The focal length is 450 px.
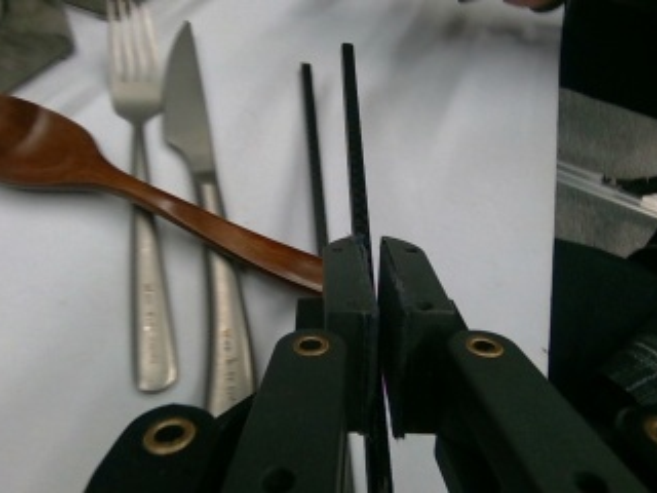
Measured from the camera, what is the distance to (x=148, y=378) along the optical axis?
14.4 cm

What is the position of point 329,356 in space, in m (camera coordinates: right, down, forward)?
(0.000, 0.016, 0.067)

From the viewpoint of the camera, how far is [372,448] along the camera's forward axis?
0.270ft

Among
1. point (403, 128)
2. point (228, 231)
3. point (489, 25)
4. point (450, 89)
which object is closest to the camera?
point (228, 231)

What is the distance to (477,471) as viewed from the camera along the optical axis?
6.3 centimetres

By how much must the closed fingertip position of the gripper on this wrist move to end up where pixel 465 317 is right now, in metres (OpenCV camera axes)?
(0.044, 0.021, 0.064)

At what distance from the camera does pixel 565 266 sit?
0.326m

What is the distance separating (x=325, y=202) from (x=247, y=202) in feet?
0.114

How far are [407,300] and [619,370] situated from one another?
0.239 m

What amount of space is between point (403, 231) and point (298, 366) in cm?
14.2

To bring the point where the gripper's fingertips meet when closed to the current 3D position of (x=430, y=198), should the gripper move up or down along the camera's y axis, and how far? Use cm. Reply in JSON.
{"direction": "up", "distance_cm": 3.1}

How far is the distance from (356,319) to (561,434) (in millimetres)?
35

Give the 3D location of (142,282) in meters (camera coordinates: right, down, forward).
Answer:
(-0.067, 0.013, 0.161)

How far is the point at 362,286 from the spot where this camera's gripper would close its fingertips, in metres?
0.029

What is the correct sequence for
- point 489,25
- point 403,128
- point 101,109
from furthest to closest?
point 489,25 > point 403,128 > point 101,109

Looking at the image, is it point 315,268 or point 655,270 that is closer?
point 315,268

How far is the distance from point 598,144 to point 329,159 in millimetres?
1425

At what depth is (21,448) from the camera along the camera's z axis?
0.128 m

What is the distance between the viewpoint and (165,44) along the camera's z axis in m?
0.253

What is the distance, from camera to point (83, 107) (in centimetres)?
21.3

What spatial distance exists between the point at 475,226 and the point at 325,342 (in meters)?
0.155

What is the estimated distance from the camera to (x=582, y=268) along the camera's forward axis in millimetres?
327

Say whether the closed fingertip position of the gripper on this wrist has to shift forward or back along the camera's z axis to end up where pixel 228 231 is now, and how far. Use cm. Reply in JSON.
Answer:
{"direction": "forward", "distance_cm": 5.4}

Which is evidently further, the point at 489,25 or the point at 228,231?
the point at 489,25

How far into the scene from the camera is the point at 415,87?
0.266 meters

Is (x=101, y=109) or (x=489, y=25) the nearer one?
(x=101, y=109)

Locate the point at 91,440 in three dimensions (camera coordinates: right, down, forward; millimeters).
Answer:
(-71, 58, 132)
